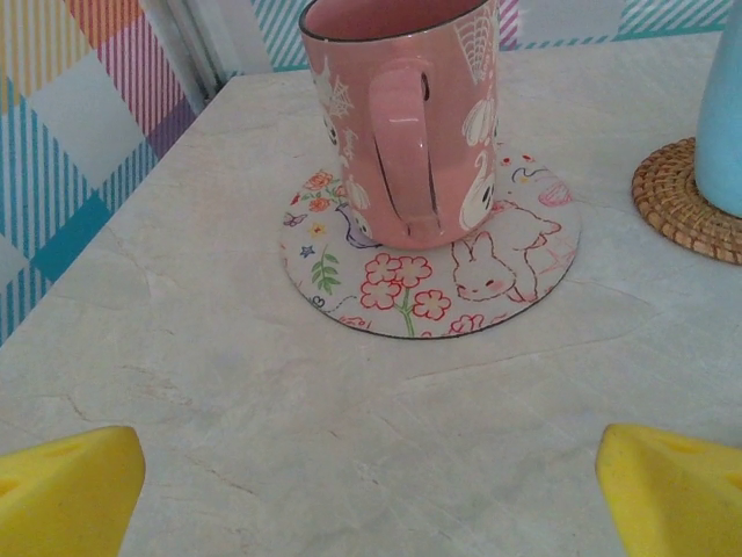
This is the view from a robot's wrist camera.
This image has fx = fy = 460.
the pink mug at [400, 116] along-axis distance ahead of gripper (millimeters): 93
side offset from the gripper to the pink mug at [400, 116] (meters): 0.012 right
